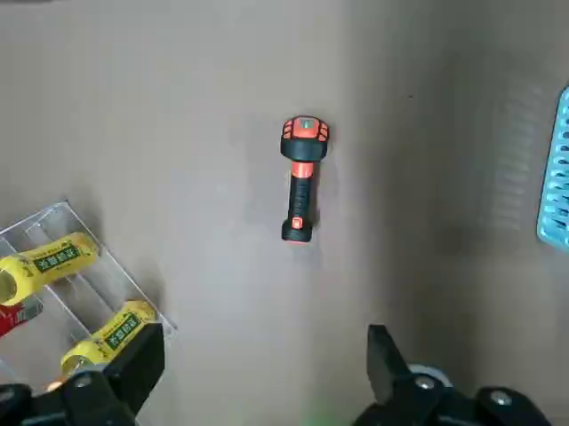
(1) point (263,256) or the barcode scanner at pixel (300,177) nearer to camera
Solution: the barcode scanner at pixel (300,177)
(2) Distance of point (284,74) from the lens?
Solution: 21.9 inches
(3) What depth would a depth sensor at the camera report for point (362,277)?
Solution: 24.0 inches
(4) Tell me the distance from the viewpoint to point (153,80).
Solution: 22.3 inches
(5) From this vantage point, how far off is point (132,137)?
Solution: 23.1 inches
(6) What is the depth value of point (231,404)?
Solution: 26.3 inches
